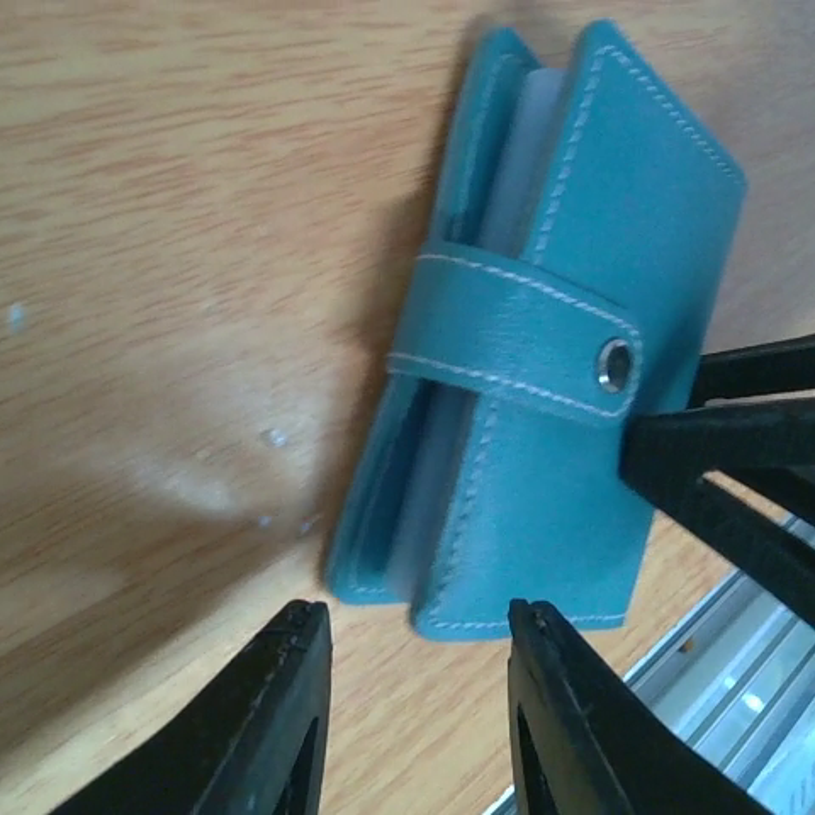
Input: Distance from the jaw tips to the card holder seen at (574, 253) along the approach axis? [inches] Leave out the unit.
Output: 1.6
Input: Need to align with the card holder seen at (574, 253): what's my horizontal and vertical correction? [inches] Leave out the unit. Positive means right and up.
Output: 1.0, 1.8
